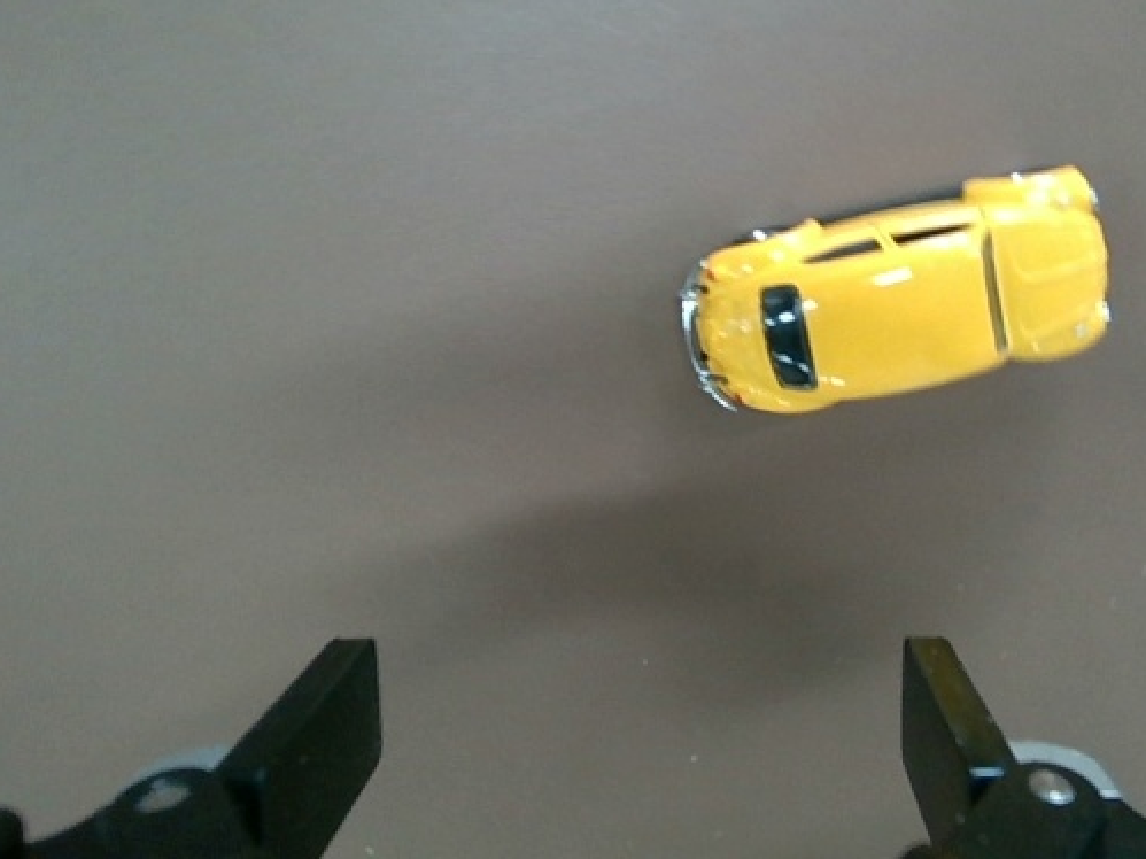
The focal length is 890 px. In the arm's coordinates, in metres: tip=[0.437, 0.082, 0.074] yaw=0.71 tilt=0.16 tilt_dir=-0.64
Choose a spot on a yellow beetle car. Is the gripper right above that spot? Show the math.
Yellow beetle car: pixel (974, 279)
Spot straight below the gripper: (650, 468)
Error right in the image: about 0.078 m
Error up in the image: about 0.058 m
Image right, in the arm's axes = (cos(yaw), sin(yaw)) = (cos(0.71), sin(0.71)) = (0.758, 0.652)
Image up, in the arm's axes = (-sin(yaw), cos(yaw)) = (-0.652, 0.758)
Move = error right * image right + error up * image up = 0.078 * (0.758, 0.652) + 0.058 * (-0.652, 0.758) = (0.021, 0.095) m
Target = tip + move = (0.437, 0.082) + (0.021, 0.095) = (0.458, 0.177) m
Distance to move = sqrt(0.021^2 + 0.095^2) = 0.097 m
Lined up (within 0.02 m)? 0.097 >= 0.02, so no
